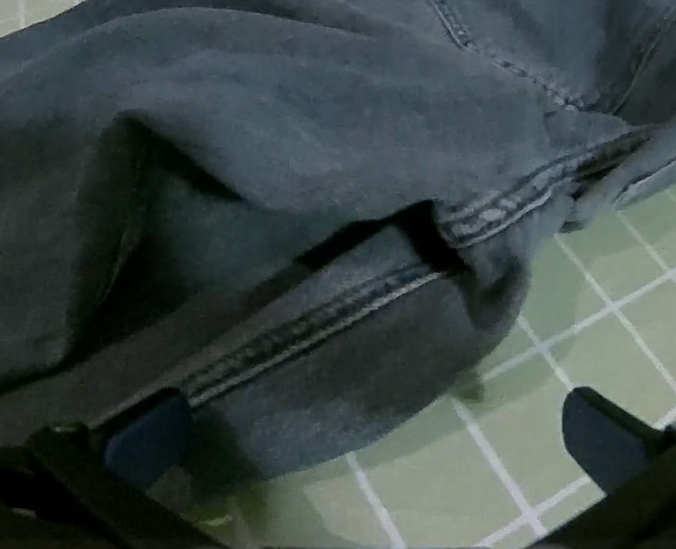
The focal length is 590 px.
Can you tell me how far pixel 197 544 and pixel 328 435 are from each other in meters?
0.109

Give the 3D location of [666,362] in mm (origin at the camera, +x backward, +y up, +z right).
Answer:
(-197, -35, 123)

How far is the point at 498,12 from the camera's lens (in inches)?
11.37

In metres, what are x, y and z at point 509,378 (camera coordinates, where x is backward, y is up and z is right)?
(-0.193, -0.036, 0.058)

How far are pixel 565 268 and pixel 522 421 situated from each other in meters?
0.070

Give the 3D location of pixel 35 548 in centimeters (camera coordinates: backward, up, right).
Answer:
(-5.6, -3.1, -3.5)

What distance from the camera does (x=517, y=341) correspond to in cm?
20.1

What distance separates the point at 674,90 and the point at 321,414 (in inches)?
8.31

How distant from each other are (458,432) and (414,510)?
3.0cm

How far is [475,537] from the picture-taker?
0.527ft

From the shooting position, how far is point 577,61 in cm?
27.7

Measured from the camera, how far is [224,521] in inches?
6.25

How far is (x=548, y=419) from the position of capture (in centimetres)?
18.3

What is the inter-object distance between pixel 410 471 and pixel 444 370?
3.3cm

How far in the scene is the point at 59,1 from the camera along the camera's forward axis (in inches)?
13.17

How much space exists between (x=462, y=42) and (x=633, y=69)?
3.49 inches

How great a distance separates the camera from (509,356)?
0.648ft

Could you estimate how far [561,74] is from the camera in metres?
0.274
